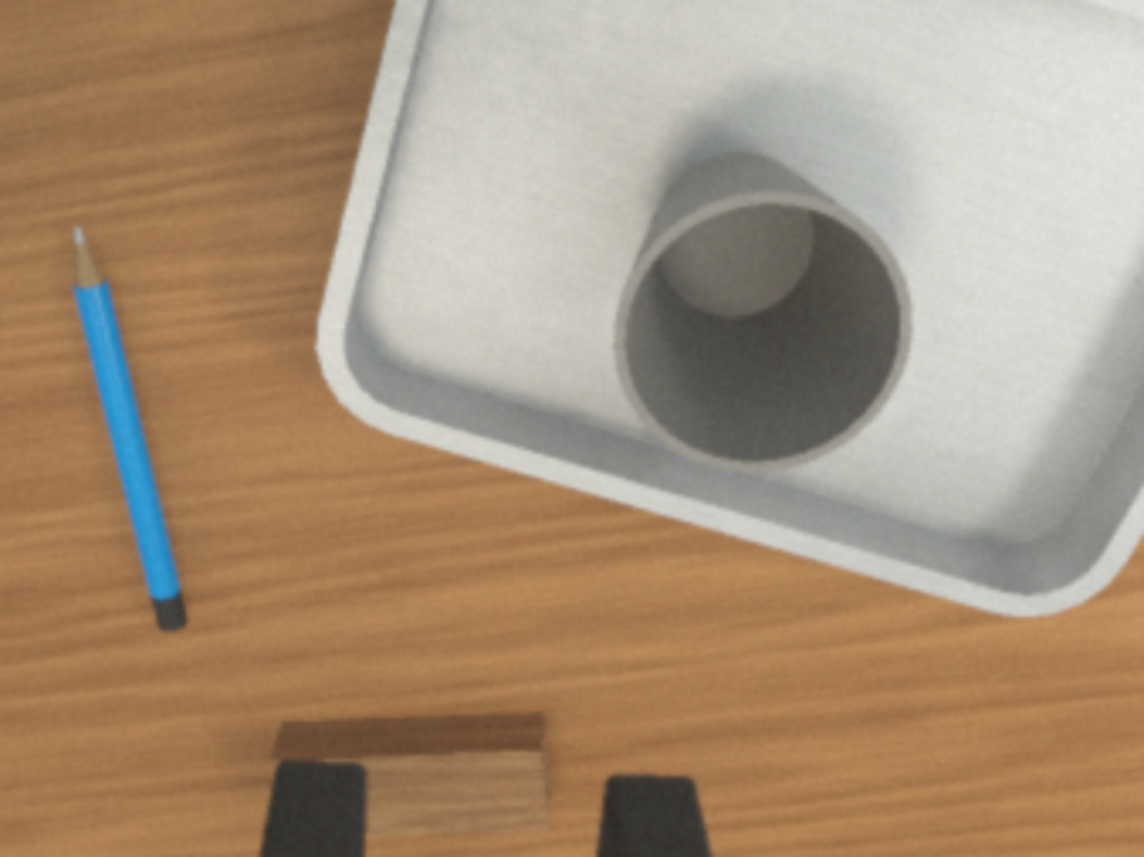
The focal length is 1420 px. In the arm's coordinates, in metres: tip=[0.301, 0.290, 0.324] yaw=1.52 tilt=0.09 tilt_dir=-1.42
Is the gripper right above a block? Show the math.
Block: pixel (438, 770)
Where the gripper would land: (568, 92)
Error right in the picture ≈ -0.025 m
Error up in the picture ≈ -0.239 m
Picture right, in the arm's axes = (cos(yaw), sin(yaw)) = (cos(1.52), sin(1.52)) = (0.051, 0.999)
Picture up, in the arm's axes = (-sin(yaw), cos(yaw)) = (-0.999, 0.051)
Move = error right · picture right + error up · picture up = -0.025 · (0.051, 0.999) + (-0.239) · (-0.999, 0.051) = (0.237, -0.037) m
Target = tip + move = (0.301, 0.290) + (0.237, -0.037) = (0.538, 0.253) m
Distance to move = √(0.237² + (-0.037)²) = 0.240 m
Lined up (within 0.02 m)? 0.240 ≥ 0.02, so no
